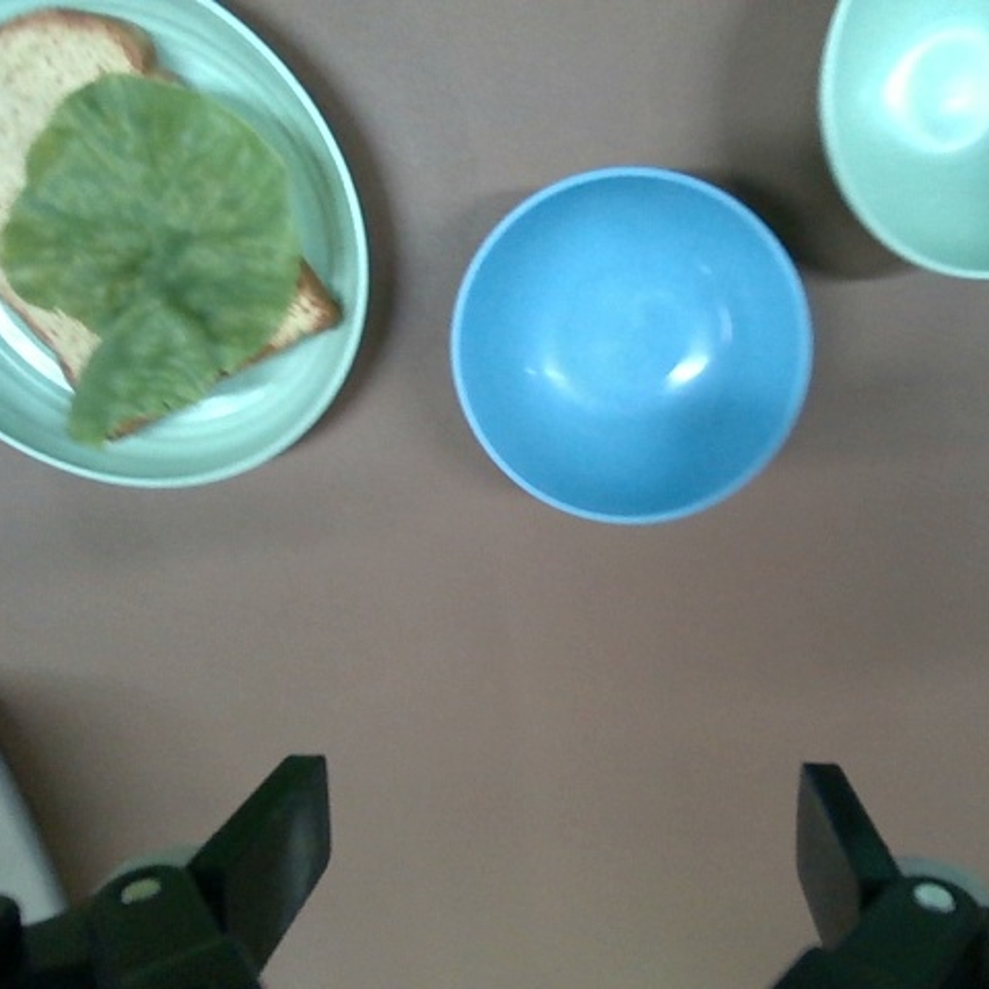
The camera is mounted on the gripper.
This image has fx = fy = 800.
Width of the blue bowl located at (x=633, y=338) please. A rough figure will do. Tell me briefly.
I'd say 13 centimeters.
How far from the camera would you say the blue bowl located at (x=633, y=338) is? A rough figure will do. Tell me briefly.
I'd estimate 35 centimeters.
